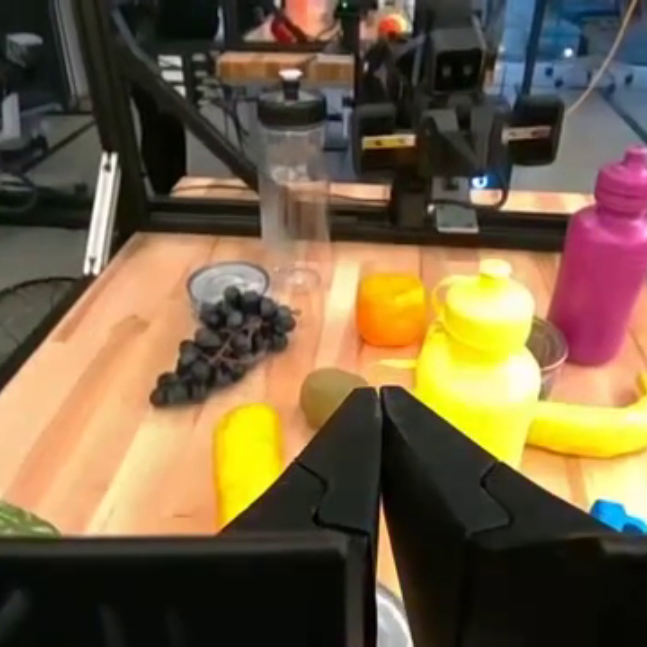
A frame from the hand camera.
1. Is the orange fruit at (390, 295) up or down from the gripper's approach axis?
down
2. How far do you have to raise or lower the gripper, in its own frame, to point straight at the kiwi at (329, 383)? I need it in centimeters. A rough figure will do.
16 down
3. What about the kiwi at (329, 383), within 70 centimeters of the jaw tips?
Yes.
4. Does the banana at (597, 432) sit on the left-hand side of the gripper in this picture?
No.
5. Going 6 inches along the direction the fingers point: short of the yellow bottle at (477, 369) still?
Yes.
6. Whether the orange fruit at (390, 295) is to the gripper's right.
Yes.
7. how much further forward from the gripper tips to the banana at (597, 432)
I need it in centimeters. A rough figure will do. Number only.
29
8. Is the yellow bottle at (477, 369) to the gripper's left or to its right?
right
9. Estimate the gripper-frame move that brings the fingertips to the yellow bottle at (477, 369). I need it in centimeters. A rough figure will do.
7 right / 8 down / 20 forward
